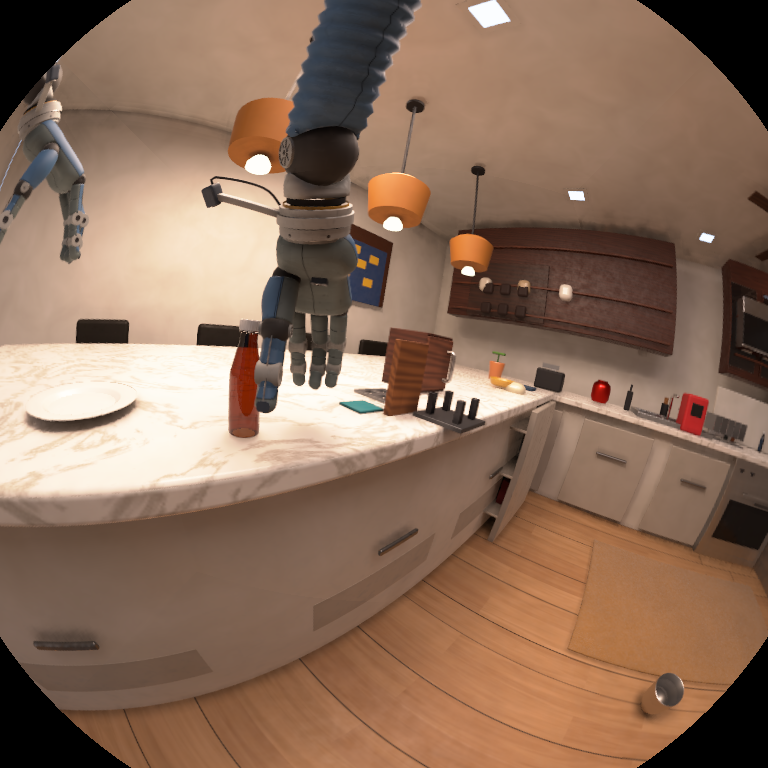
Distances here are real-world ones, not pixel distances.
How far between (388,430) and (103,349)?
1323mm

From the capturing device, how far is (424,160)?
1829mm

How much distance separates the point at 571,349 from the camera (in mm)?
2674

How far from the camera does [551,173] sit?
4.892ft

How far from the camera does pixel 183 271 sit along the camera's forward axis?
1582mm

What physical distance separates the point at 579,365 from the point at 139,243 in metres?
4.289

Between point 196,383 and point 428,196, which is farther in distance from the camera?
point 428,196

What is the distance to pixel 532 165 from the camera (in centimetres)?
148.9

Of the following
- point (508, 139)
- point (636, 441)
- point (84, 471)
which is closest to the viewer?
point (84, 471)

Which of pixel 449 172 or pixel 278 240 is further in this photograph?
pixel 449 172

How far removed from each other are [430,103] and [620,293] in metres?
2.245

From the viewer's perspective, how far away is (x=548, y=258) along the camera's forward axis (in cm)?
229.2

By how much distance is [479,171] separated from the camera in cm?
172.3

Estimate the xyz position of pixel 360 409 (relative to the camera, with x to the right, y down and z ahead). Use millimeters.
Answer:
(-54, 59, 636)

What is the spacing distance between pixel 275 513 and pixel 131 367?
27.40 inches

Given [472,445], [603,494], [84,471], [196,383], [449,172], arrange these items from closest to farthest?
1. [84,471]
2. [196,383]
3. [472,445]
4. [603,494]
5. [449,172]

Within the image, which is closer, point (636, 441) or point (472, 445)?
point (472, 445)

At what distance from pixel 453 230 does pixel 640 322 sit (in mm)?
2599

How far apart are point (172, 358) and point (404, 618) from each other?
1417 millimetres

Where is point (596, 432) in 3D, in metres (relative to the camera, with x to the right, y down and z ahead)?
(1.643, 0.375, 1.682)

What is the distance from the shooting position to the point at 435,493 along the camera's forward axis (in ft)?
2.935

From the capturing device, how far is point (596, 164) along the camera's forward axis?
1.134 metres

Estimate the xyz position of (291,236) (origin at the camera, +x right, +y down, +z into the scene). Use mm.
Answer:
(-98, -156, 253)
